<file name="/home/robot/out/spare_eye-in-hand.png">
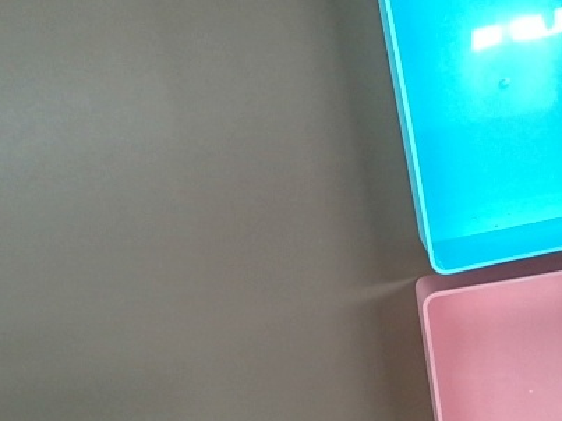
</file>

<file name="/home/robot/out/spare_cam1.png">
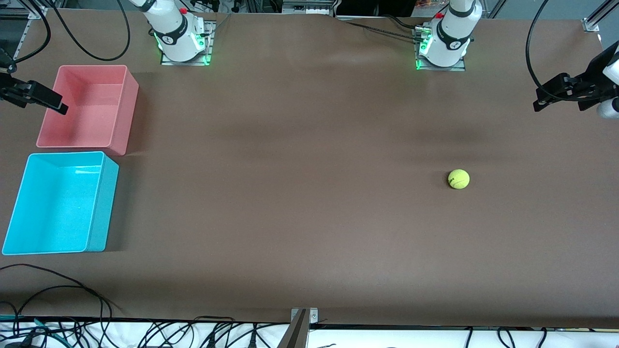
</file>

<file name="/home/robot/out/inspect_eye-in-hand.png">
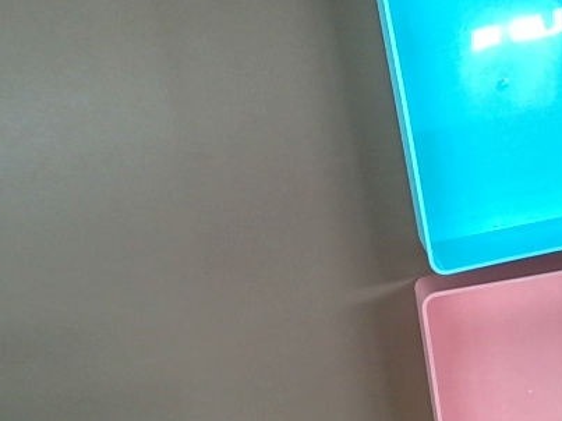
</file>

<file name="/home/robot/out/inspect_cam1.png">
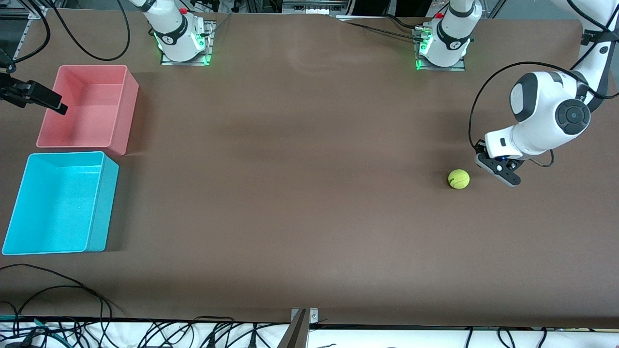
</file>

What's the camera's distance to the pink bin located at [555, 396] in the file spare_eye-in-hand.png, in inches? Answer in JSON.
{"estimate_in": 22.5}

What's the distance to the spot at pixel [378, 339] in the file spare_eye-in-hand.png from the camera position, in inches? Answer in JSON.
{"estimate_in": 22.8}

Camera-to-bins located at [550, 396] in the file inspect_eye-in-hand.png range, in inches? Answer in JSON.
{"estimate_in": 22.5}

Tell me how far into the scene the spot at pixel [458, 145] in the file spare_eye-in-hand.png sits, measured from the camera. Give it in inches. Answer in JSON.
{"estimate_in": 21.8}

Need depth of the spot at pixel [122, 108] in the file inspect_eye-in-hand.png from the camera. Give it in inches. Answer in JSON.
{"estimate_in": 22.7}

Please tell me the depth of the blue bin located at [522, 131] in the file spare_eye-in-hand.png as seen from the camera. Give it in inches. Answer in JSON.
{"estimate_in": 21.5}

